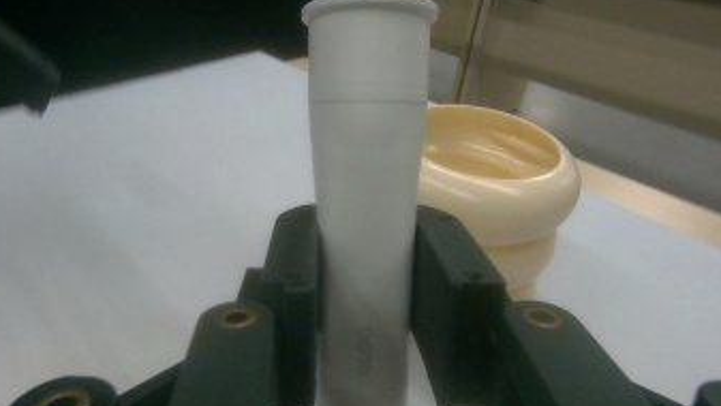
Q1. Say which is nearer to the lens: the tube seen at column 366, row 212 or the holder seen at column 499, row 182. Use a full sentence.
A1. Between the tube seen at column 366, row 212 and the holder seen at column 499, row 182, the lens is nearest to the tube.

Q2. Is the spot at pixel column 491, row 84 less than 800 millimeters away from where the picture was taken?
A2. Nope

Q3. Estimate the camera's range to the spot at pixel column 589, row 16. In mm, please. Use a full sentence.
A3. From where the picture was taken, the spot at pixel column 589, row 16 is about 1435 millimeters away.

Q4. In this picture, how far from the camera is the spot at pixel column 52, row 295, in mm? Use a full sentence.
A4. Relative to the camera, the spot at pixel column 52, row 295 sits at a depth of 248 millimeters.

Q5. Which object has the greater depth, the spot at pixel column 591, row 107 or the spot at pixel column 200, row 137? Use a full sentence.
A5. Of the spot at pixel column 591, row 107 and the spot at pixel column 200, row 137, the more remote from the camera is the spot at pixel column 591, row 107.

